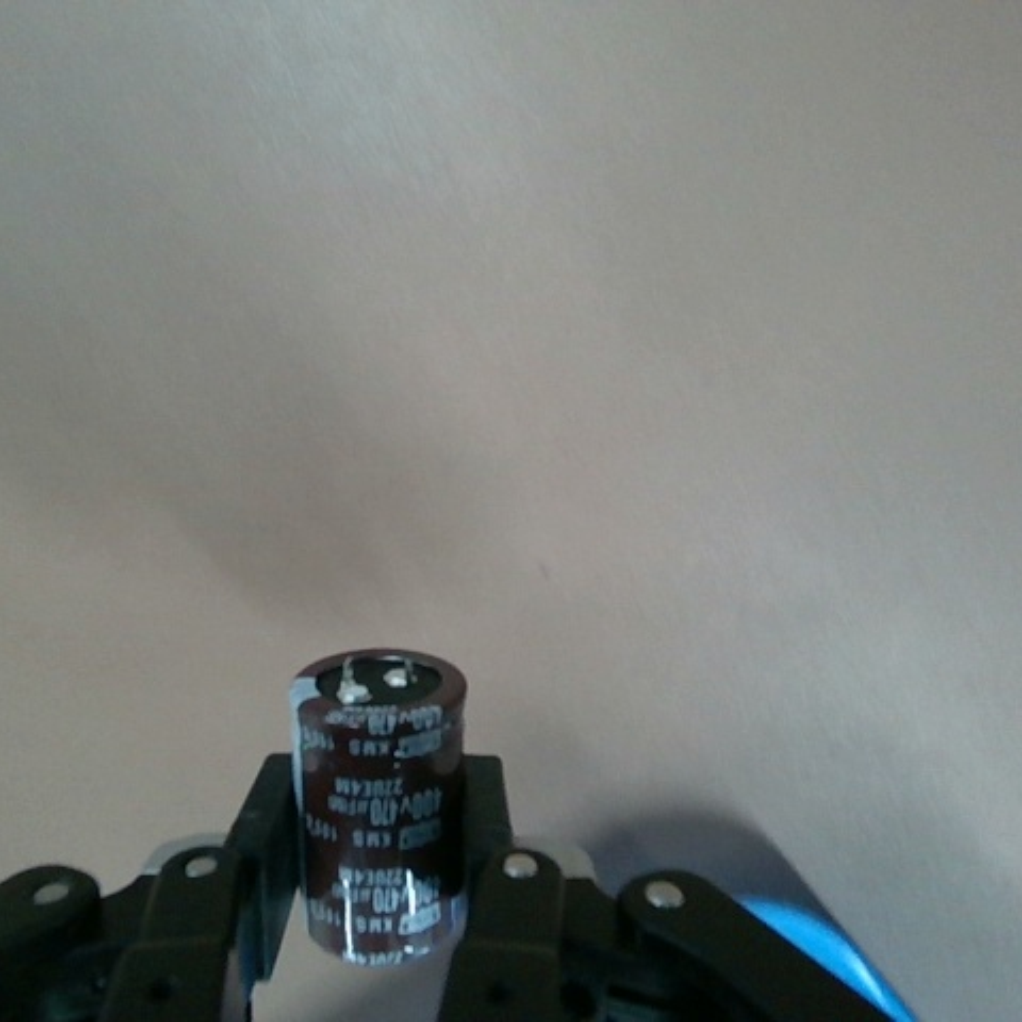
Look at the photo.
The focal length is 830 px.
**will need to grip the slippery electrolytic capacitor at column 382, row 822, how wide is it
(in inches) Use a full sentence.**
The slippery electrolytic capacitor at column 382, row 822 has a width of 1.1 in.

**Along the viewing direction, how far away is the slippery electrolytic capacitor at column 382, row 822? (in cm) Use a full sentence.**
From the viewpoint of this photo, the slippery electrolytic capacitor at column 382, row 822 is 12.9 cm away.

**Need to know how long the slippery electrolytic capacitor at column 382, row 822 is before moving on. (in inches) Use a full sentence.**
Based on the photo, the length of the slippery electrolytic capacitor at column 382, row 822 is estimated at 2.0 in.

